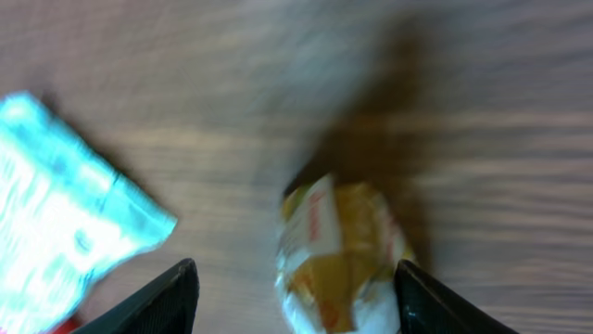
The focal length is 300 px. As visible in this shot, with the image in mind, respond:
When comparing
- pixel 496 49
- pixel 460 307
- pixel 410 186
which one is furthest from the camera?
pixel 410 186

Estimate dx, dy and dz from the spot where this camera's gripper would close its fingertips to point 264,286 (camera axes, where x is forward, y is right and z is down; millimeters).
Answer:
(60, -15, 27)

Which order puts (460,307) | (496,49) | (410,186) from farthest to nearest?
(410,186) → (496,49) → (460,307)

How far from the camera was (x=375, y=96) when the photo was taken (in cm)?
11.0

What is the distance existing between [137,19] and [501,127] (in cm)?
14.1

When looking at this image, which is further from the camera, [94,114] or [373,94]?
[94,114]

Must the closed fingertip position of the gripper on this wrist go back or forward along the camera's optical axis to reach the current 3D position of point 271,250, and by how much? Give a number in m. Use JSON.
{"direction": "forward", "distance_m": 0.050}

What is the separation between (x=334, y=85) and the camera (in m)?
0.111

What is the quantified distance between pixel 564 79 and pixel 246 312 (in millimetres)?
172

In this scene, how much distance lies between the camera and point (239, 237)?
146mm

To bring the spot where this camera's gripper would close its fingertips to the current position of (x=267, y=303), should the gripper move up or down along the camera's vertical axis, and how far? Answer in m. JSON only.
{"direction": "down", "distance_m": 0.039}

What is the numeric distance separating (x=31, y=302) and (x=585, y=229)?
255 millimetres

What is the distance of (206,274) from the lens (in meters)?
0.160

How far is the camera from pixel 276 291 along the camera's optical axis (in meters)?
0.155

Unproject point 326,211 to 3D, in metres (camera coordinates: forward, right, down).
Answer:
(0.099, 0.011, 0.015)

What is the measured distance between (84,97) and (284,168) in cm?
9.5

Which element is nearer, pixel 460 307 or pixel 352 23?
pixel 460 307

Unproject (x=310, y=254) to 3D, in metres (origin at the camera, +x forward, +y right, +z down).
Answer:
(0.088, 0.005, 0.026)

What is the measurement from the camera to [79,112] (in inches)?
5.34

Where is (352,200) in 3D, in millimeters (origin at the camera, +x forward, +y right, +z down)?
(108, 21, 13)

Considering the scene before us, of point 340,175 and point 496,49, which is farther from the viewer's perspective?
point 340,175

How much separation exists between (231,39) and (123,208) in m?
0.095

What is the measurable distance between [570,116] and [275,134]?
10.3 cm

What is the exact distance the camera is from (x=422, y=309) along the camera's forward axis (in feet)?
0.241

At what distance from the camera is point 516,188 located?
11.2 centimetres

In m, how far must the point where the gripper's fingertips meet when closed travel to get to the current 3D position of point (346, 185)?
0.044

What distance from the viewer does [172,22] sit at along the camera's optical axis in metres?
0.113
